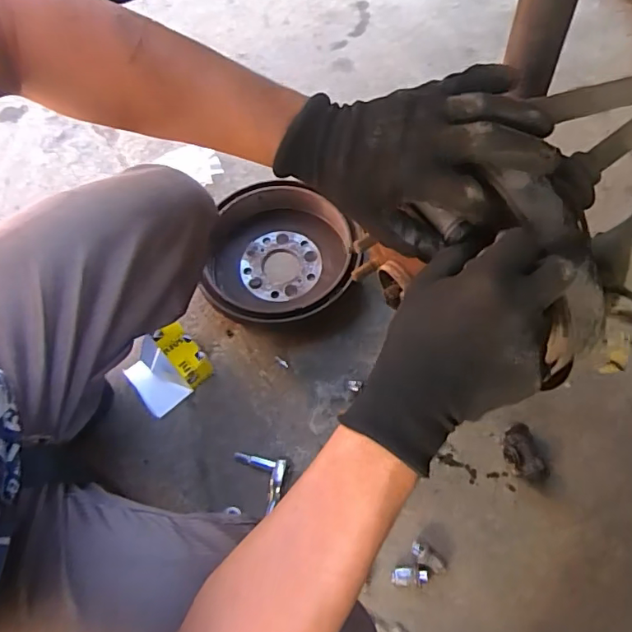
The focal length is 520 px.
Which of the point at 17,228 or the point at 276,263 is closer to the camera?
the point at 17,228

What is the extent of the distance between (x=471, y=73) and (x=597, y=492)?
0.614 meters

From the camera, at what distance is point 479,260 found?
31.1 cm

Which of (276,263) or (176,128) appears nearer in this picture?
(176,128)

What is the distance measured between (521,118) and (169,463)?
2.124 ft

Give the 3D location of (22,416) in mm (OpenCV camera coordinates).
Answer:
(-268, 92, 476)

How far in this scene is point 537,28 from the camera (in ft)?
1.400

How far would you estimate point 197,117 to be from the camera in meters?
0.370

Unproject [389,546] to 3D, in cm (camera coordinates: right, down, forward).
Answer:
(9.9, 30.8, 69.7)

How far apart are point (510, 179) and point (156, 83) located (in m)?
0.246

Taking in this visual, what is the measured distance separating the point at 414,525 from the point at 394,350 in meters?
0.469

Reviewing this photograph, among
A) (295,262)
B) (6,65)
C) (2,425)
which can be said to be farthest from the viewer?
(295,262)

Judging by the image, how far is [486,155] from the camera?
1.058 feet

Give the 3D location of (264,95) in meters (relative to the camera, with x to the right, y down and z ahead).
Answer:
(-0.036, -0.156, 0.368)

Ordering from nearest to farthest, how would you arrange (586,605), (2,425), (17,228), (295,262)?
1. (2,425)
2. (17,228)
3. (586,605)
4. (295,262)

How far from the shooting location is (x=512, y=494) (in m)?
0.711

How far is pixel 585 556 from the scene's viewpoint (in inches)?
26.81

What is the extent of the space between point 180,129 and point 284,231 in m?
0.539

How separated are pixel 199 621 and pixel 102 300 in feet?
1.124

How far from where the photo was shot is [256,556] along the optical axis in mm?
316

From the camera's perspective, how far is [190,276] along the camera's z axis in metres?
0.636

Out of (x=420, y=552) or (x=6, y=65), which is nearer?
(x=6, y=65)

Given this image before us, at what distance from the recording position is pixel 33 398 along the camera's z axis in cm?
48.7
